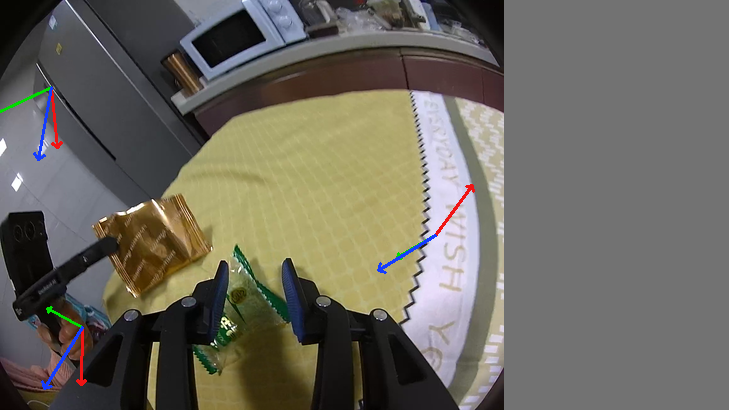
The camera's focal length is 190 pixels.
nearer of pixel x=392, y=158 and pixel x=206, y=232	pixel x=392, y=158
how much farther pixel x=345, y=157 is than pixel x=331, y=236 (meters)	0.04
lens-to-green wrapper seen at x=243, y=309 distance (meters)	0.12
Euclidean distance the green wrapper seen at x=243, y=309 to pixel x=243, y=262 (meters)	0.03
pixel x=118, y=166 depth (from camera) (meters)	0.82
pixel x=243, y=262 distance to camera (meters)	0.14
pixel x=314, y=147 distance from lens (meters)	0.19
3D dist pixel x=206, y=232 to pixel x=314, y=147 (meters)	0.15
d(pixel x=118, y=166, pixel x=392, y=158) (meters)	1.10
